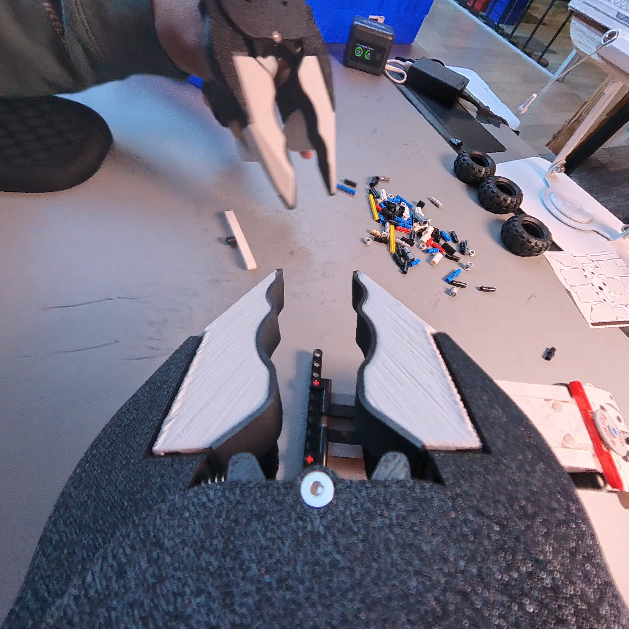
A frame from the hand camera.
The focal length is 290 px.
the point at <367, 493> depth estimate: 5.2 cm
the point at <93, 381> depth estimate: 19.7 cm
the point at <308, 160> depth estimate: 35.3 cm
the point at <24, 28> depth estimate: 21.9 cm
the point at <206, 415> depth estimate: 7.0 cm
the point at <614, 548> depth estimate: 21.0 cm
